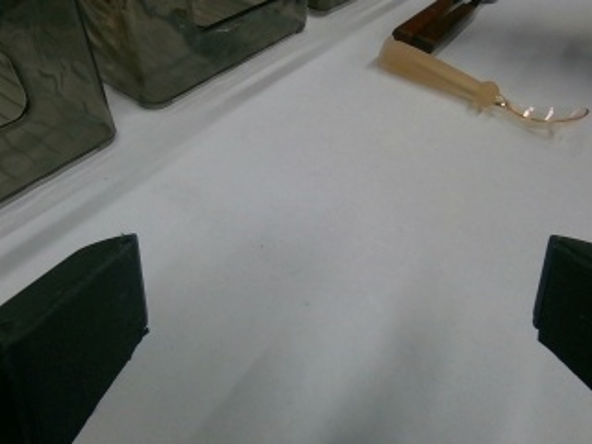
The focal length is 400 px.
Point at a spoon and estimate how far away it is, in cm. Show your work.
Position in the image: (407, 61)
Endpoints: (380, 53), (568, 121)
Span in the image = sqrt((568 - 380)**2 + (121 - 53)**2) = 200 px
Physical span ~ 12.6 cm
Depth = focal length * physical span / span in the image = 400 * 12.6 / 200 = 25.2 cm
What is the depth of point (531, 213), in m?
0.194
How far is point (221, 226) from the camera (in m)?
0.172
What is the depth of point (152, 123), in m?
0.213
